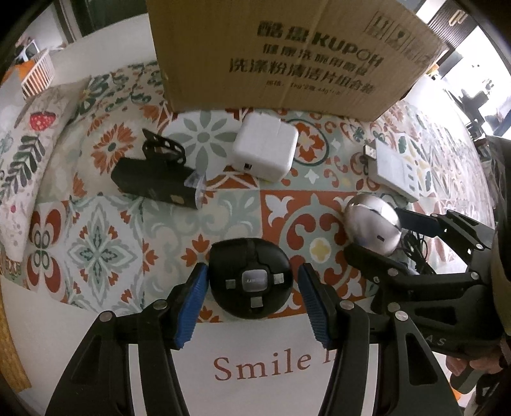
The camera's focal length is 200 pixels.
Judging from the image, how far is the cardboard box at (297, 54) from the patterned tablecloth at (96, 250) in m?
0.220 meters.
How wide do my fingers need to spread to hold the white charger block in m?
0.043 meters.
what is distance of the patterned tablecloth to the camera
Give it in m.
0.123 meters.
please estimate depth for the black bike light
Give it in m.
0.116 meters.
